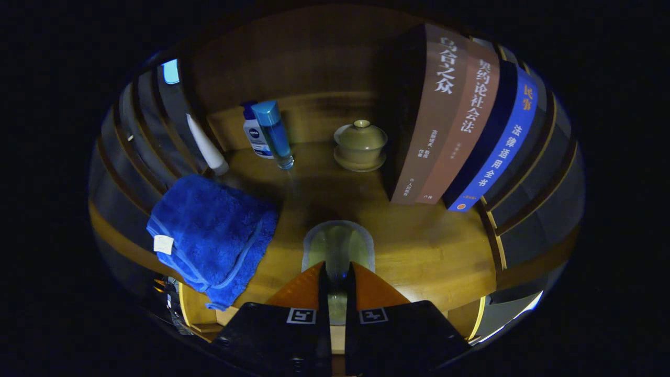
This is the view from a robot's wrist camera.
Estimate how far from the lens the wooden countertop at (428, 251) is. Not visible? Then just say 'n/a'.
0.183 m
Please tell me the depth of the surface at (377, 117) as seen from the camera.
0.262 m
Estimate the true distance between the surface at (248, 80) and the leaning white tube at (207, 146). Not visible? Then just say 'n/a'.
0.150 m
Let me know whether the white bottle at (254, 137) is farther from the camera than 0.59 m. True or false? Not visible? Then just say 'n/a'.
false
